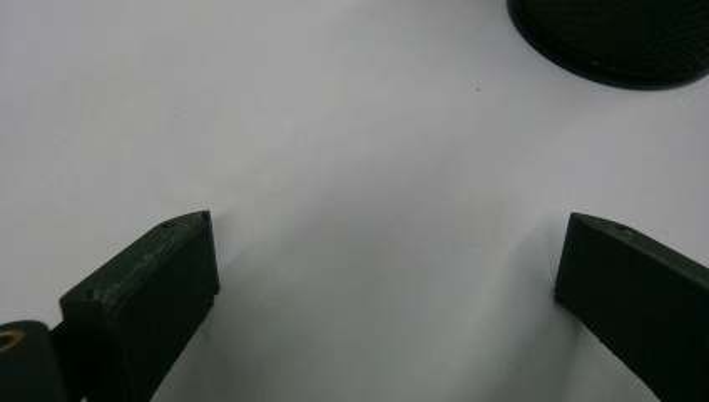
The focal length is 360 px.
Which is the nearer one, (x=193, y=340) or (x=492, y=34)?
(x=193, y=340)

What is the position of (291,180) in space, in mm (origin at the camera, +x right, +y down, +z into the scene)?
(-20, -7, 115)

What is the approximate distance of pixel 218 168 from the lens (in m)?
0.12

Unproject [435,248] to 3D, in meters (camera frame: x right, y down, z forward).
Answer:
(0.023, 0.014, 0.105)

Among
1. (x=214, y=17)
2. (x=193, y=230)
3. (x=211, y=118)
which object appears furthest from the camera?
(x=214, y=17)

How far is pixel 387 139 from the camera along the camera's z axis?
0.398ft

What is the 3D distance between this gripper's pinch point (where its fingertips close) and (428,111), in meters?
0.04

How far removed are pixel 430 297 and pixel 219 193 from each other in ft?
0.23

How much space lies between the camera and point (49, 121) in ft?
0.41

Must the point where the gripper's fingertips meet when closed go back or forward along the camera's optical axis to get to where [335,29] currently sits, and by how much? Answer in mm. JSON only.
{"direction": "forward", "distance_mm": 31}

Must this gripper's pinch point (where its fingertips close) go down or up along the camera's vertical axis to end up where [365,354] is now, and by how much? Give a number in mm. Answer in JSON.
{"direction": "down", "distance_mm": 32}

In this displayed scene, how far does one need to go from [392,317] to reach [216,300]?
0.05m

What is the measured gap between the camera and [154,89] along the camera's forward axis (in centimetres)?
13.2

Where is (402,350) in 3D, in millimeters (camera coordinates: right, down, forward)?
(12, 39, 94)

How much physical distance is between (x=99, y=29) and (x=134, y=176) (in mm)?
76

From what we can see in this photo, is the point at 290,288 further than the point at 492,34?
No

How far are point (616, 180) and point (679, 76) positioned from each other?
0.05 metres

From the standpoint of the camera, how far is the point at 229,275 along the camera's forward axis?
10.2cm

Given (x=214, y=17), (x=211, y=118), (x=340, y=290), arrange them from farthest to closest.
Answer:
(x=214, y=17)
(x=211, y=118)
(x=340, y=290)

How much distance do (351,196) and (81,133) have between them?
0.10 meters

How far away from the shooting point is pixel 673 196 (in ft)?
0.37

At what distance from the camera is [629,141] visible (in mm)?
121

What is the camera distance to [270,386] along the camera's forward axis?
91mm

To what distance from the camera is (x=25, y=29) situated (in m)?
0.15

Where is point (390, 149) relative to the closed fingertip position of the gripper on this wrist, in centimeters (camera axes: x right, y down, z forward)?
(0.2, -2.4, 0.6)

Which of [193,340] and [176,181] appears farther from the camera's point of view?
[176,181]

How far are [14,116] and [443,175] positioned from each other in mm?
151
